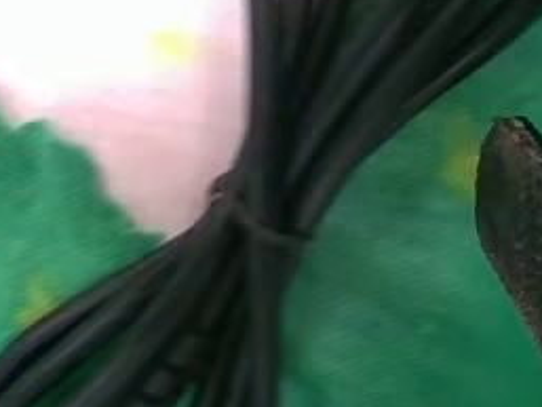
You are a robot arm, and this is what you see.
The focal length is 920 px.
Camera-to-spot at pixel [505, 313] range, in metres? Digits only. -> 0.194
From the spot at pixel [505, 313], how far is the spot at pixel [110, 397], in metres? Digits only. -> 0.080
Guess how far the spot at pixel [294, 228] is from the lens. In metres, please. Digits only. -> 0.181
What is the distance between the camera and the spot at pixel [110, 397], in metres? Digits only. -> 0.188
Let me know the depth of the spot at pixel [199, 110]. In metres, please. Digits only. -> 0.189
